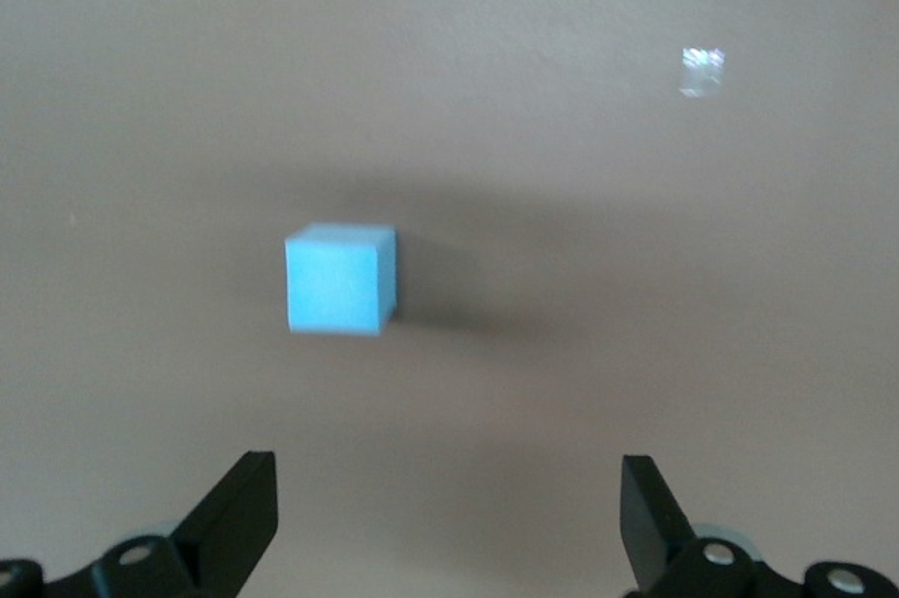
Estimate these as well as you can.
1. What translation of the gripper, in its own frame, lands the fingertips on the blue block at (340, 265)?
left: 8.4 cm, up: 3.1 cm, forward: 21.3 cm
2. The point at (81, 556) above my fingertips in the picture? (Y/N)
N
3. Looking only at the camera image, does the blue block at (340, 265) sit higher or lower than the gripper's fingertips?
higher
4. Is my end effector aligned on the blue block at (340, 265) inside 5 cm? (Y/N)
N
